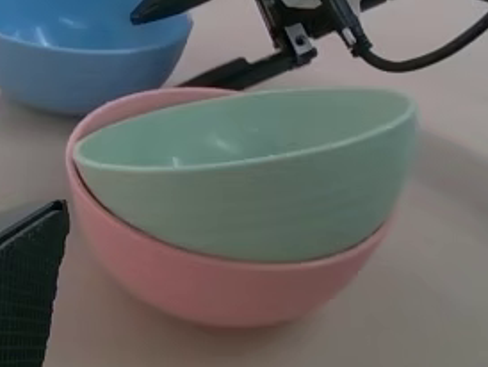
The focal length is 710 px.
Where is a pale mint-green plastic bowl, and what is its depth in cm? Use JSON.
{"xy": [266, 175], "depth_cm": 22.8}
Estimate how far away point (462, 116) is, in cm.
51.6
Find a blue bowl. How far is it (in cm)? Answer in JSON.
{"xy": [88, 54], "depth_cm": 38.6}
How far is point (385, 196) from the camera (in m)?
0.259
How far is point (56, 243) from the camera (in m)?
0.097
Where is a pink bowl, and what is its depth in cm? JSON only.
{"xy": [202, 289], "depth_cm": 25.2}
